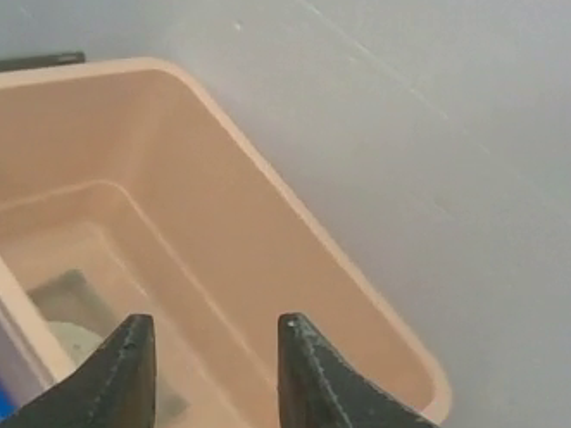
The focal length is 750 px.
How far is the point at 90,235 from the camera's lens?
0.546 metres

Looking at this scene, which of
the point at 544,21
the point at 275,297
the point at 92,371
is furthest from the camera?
the point at 275,297

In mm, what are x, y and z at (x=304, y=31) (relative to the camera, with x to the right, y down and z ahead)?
(10, -111, 462)

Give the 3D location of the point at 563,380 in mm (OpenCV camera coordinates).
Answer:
(182, 110, 504)

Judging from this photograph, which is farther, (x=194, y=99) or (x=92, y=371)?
(x=194, y=99)

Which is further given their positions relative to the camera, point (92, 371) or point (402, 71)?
point (402, 71)

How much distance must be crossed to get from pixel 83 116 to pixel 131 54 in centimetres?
6.9

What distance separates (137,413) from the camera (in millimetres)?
106

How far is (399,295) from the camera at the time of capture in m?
0.521

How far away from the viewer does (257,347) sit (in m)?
0.503

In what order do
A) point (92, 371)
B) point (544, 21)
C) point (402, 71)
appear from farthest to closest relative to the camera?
point (402, 71) > point (544, 21) > point (92, 371)

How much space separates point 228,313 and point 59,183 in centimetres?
14.6

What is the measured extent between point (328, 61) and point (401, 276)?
15.4 cm

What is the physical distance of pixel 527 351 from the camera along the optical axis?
504 mm

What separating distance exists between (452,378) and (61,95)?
0.328 m

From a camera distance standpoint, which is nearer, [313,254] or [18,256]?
[313,254]

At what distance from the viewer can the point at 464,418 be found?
0.547 meters

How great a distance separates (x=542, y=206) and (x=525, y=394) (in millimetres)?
142

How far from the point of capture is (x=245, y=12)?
1.541 ft

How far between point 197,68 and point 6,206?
0.156m

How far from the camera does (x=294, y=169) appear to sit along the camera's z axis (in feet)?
1.664

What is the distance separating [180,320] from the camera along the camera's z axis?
0.530 meters

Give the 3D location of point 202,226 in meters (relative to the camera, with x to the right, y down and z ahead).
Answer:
(-0.058, 0.009, 0.510)
